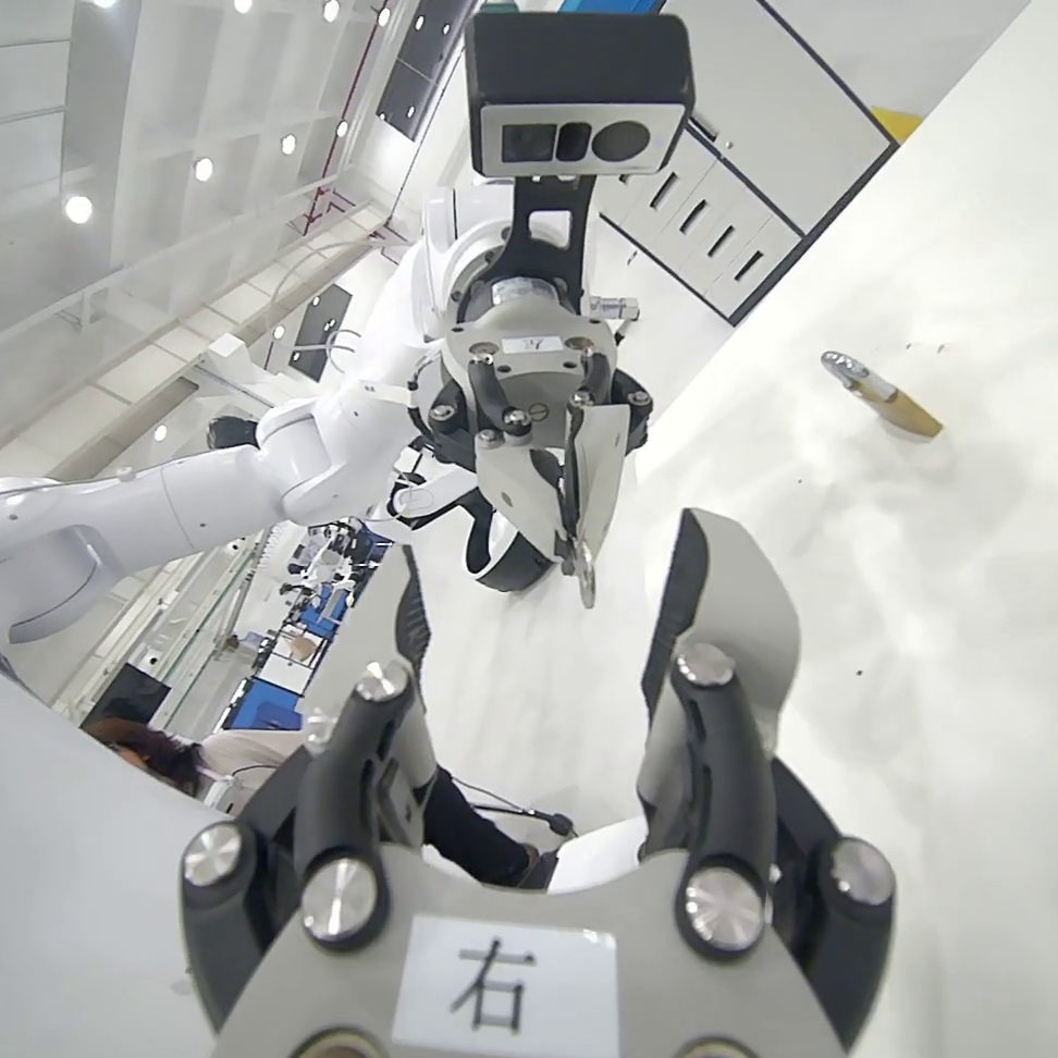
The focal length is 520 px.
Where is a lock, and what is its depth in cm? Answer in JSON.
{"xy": [885, 395], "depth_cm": 25.4}
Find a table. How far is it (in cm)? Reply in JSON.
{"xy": [1029, 609], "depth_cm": 18.3}
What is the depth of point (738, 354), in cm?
47.5
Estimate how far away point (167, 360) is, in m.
4.588
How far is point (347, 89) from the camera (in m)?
5.126
